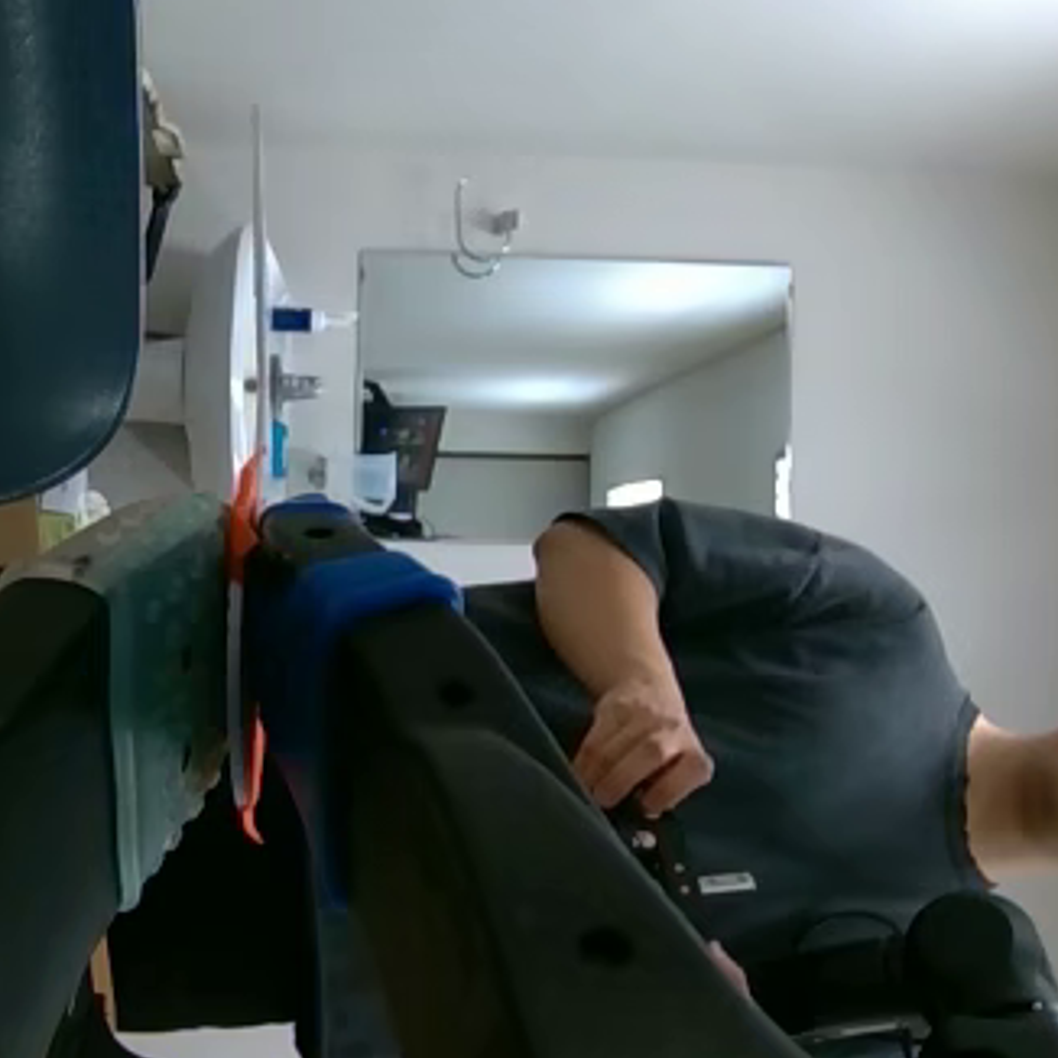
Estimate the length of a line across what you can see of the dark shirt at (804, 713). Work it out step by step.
Real span ≈ 36.9 cm
Endpoints: (751, 515), (863, 935)
Span in pixels = √((863 − 751)² + (935 − 515)²) = 435 px
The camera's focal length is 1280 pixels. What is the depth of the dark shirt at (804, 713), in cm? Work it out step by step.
Depth = focal length × real span / span in pixels = 1280 × 36.9 / 435 = 108.6 cm
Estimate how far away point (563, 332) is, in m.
2.937
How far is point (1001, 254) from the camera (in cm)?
262.4
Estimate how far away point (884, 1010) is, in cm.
97.6
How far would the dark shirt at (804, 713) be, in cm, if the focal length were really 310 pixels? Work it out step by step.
Depth = focal length × real span / span in pixels = 310 × 36.9 / 435 = 26.3 cm
